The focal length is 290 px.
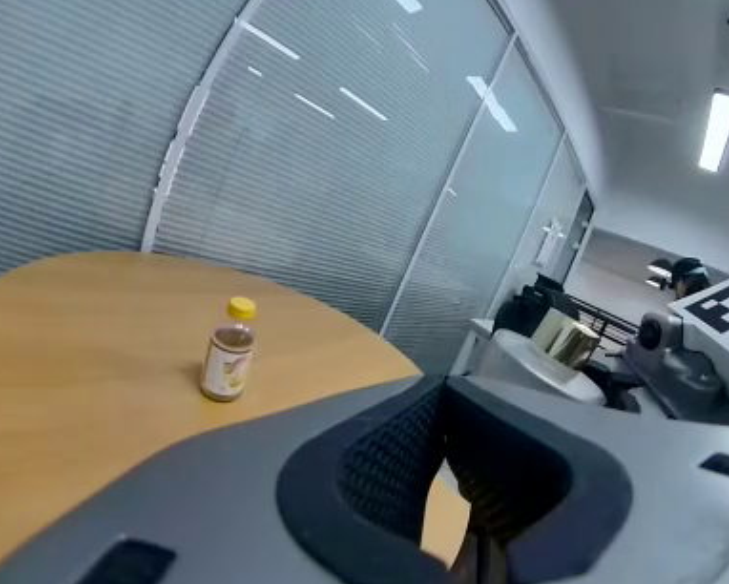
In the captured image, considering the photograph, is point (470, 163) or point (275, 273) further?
point (470, 163)

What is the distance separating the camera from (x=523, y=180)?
1.724m

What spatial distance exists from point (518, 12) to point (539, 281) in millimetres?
2090

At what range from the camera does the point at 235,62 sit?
0.718m

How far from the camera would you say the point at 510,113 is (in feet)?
4.466

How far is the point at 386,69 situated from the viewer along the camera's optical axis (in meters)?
0.936

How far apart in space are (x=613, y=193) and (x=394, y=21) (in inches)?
147.53

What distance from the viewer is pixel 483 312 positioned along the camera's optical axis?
216.8cm

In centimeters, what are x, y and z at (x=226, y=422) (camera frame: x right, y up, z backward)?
(-22.2, -20.7, -45.2)

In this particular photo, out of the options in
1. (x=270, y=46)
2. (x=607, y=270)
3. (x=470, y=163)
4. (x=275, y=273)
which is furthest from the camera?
(x=607, y=270)

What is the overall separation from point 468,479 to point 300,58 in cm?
112.3

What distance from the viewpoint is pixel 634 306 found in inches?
129.83

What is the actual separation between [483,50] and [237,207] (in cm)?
138.5

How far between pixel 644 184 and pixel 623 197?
0.358 meters

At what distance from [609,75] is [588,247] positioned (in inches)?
100.81

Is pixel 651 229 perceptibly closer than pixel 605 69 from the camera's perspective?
No

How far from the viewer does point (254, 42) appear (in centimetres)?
70.9

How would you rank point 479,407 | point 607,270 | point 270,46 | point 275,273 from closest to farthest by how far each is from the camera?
point 479,407
point 270,46
point 275,273
point 607,270

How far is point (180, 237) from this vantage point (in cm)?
91.5

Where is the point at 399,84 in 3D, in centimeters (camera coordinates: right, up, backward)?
(10.6, 84.5, -99.5)

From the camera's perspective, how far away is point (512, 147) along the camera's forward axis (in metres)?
1.509

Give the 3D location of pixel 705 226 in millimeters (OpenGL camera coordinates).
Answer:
(4117, 624, -1923)
